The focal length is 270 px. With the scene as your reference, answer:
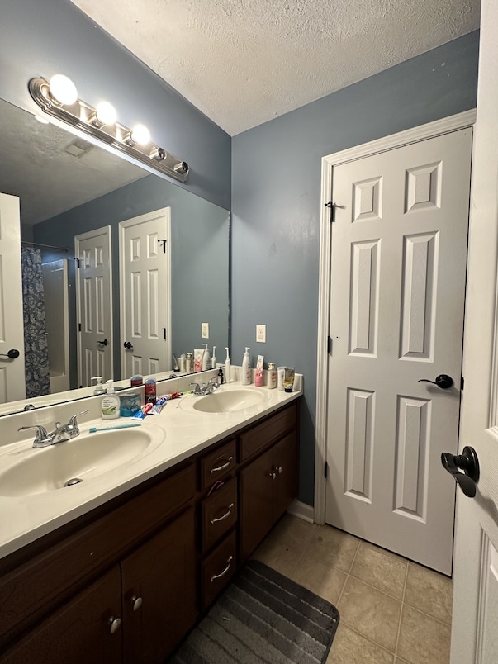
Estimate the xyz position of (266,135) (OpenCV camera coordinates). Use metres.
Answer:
(0.11, -1.28, 1.77)

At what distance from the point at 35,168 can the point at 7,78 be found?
10.9 inches

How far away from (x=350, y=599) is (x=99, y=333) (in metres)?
1.70

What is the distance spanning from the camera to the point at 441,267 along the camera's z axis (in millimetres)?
1303

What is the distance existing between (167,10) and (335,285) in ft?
4.67

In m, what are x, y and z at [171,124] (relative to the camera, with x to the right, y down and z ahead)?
(-0.43, -1.16, 1.53)

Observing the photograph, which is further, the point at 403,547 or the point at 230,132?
the point at 230,132

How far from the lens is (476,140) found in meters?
0.61

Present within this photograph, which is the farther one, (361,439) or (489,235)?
(361,439)

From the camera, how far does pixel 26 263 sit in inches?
41.4

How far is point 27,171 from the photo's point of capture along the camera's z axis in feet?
3.43

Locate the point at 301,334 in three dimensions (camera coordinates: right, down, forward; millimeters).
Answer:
(331, 16, 1715)

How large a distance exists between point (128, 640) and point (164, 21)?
89.6 inches

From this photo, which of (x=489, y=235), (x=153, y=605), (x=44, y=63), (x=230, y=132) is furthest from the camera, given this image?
(x=230, y=132)

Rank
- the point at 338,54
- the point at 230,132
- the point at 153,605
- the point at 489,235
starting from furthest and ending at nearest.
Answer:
the point at 230,132 → the point at 338,54 → the point at 153,605 → the point at 489,235

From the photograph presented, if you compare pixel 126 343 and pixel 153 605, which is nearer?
pixel 153 605

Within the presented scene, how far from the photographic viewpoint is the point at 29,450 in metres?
0.95

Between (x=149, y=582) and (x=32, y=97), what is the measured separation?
5.70 feet

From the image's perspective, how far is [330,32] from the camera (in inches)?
48.0

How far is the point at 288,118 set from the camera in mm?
1687

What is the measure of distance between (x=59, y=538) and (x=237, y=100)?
212cm

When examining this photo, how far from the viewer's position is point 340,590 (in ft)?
4.29

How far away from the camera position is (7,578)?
58 cm
